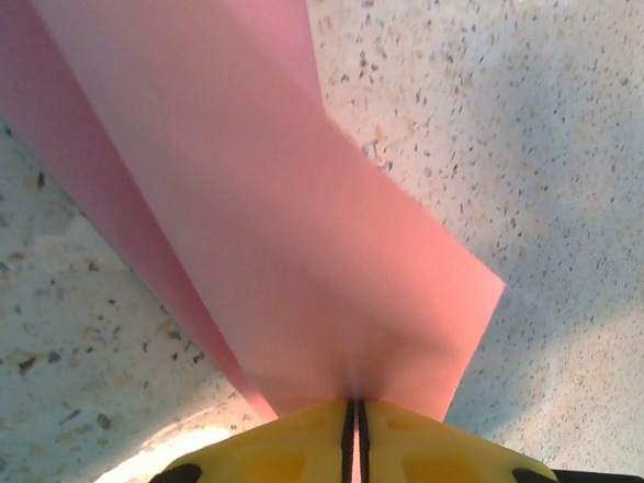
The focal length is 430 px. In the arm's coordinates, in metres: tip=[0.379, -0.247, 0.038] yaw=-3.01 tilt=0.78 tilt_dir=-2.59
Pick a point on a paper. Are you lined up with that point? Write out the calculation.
Paper: pixel (337, 291)
Where the gripper would land if lowered straight down: (288, 378)
Error right in the image ≈ 0.009 m
Error up in the image ≈ 0.024 m
Image right, in the arm's axes = (cos(yaw), sin(yaw)) = (cos(-3.01), sin(-3.01)) = (-0.991, -0.131)
Image up, in the arm's axes = (-sin(yaw), cos(yaw)) = (0.131, -0.991)
Move = error right * image right + error up * image up = 0.009 * (-0.991, -0.131) + 0.024 * (0.131, -0.991) = (-0.006, -0.025) m
New position = tip + move = (0.379, -0.247) + (-0.006, -0.025) = (0.373, -0.272) m
Distance to move = sqrt((-0.006)^2 + (-0.025)^2) = 0.026 m
Lined up (within 0.02 m)? 0.026 >= 0.02, so no
